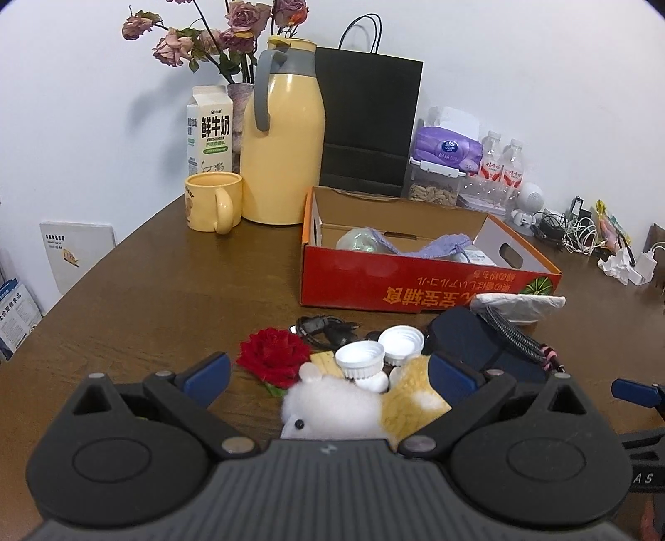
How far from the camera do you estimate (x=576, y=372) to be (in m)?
0.271

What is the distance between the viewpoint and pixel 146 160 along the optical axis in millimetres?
690

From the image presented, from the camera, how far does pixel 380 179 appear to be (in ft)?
1.966

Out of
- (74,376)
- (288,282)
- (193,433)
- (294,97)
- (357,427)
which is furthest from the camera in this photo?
(294,97)

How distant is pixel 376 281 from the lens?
0.309 meters

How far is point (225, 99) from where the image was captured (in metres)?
0.491

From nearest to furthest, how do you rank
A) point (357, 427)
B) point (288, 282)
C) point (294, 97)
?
point (357, 427) < point (288, 282) < point (294, 97)

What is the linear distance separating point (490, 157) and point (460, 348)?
57.8cm

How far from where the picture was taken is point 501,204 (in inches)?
26.21

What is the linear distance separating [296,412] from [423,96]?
690mm

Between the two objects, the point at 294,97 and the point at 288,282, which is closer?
the point at 288,282

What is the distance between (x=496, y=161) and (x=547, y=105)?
0.246 m

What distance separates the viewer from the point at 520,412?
7.8 centimetres

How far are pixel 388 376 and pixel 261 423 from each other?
0.111 m

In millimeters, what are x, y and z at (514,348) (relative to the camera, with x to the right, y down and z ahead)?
(171, 65, 246)

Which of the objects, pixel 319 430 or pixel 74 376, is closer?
pixel 319 430

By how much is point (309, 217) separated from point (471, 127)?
45.9 cm

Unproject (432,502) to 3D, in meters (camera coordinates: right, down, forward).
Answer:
(0.018, 0.039, 0.041)

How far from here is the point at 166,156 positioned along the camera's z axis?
687mm

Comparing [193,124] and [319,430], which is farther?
[193,124]

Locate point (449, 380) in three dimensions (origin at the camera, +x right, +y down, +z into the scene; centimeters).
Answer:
(4.8, 4.1, 11.4)

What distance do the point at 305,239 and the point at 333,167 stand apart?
351 millimetres

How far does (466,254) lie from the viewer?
38.7cm
